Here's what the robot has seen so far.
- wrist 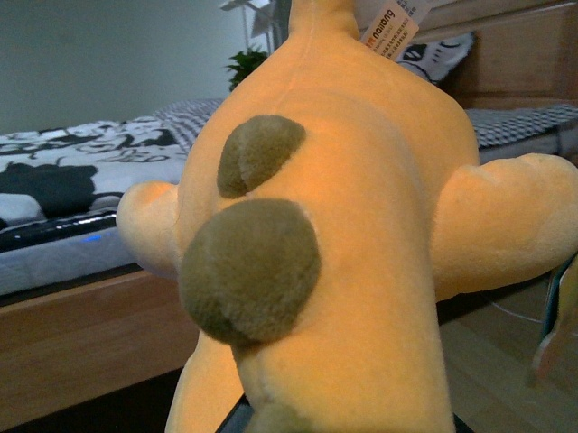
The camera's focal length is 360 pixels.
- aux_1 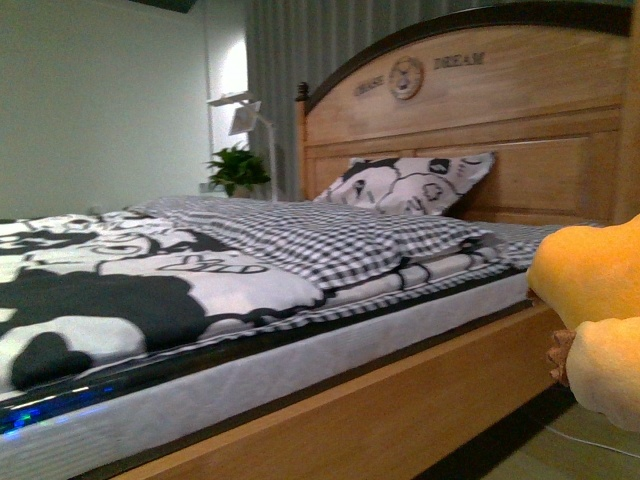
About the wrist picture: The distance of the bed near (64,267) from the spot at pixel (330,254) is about 471 mm.
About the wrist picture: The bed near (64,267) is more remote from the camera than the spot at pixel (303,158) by 365 mm.
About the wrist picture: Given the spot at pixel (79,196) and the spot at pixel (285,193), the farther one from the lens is the spot at pixel (79,196).
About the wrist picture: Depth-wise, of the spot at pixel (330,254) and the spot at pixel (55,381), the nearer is the spot at pixel (330,254).
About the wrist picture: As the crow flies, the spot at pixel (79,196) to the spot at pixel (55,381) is 260 mm.
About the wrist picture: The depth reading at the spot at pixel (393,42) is 175 mm.
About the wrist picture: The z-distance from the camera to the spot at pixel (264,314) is 56 mm.
